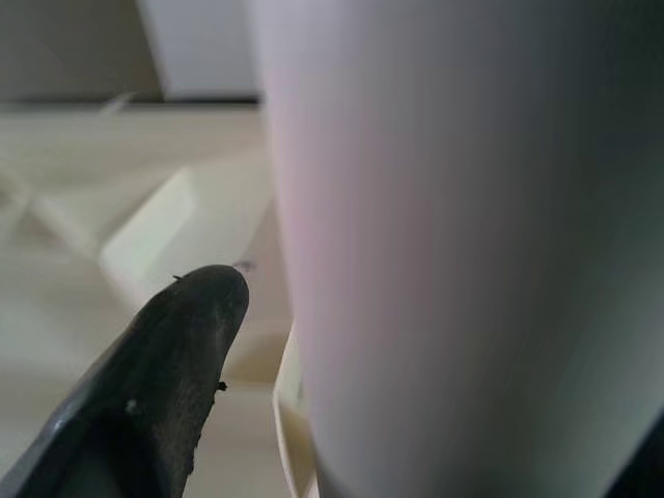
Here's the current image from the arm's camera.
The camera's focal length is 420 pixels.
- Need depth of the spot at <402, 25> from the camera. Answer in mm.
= 32
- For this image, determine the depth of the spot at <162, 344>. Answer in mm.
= 63
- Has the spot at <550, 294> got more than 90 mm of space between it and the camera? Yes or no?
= no
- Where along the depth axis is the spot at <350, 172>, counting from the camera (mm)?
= 39
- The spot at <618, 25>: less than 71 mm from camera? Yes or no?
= yes
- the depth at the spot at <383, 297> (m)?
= 0.04
